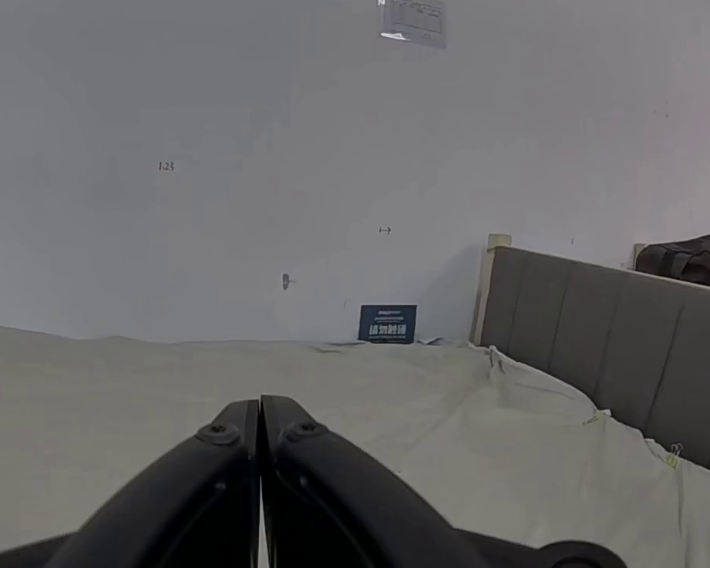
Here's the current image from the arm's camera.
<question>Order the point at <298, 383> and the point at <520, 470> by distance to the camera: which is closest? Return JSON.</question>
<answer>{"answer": "point at <520, 470>"}</answer>
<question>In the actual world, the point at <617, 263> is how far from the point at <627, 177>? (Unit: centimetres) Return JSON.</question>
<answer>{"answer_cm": 33.1}</answer>
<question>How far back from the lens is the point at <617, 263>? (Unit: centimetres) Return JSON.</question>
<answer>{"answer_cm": 158.3}</answer>
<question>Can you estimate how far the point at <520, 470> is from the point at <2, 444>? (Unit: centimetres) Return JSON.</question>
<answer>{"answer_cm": 77.8}</answer>
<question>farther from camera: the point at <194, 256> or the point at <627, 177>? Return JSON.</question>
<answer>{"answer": "point at <627, 177>"}</answer>
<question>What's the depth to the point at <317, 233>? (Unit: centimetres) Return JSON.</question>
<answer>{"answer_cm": 117.1}</answer>
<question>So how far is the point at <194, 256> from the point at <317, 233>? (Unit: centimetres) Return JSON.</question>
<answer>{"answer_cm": 33.4}</answer>
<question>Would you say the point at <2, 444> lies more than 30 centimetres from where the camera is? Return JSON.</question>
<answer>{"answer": true}</answer>
